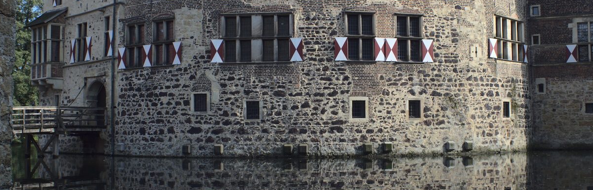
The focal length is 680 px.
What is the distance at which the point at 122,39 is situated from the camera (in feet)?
76.0

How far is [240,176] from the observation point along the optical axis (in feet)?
48.0

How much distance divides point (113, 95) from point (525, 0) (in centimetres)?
1514

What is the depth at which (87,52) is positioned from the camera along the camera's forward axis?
83.4ft

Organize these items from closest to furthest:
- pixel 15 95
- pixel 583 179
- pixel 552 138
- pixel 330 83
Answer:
pixel 583 179 < pixel 330 83 < pixel 552 138 < pixel 15 95

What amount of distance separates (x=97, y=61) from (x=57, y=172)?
805 cm

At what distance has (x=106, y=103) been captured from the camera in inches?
980

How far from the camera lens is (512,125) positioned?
23.3 m

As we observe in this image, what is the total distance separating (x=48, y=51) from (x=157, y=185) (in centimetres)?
1586

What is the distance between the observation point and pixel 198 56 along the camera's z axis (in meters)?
21.2

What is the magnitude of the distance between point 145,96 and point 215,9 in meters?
3.73

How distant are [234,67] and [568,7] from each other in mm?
12581

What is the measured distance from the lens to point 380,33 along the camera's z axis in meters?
20.8

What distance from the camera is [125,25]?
75.9ft

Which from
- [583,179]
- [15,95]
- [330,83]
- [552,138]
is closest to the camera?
[583,179]

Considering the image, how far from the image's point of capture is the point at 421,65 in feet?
69.2

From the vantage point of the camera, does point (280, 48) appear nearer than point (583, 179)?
No

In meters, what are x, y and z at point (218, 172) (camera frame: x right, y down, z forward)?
(-1.78, 1.77, 15.71)

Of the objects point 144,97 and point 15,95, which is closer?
point 144,97

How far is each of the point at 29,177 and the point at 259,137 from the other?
22.2 ft

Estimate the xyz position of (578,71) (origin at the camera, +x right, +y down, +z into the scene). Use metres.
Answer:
(10.23, -0.84, 24.48)

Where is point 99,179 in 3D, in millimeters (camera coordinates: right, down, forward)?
(-4228, 1811, 14852)

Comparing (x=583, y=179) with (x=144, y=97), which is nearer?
(x=583, y=179)
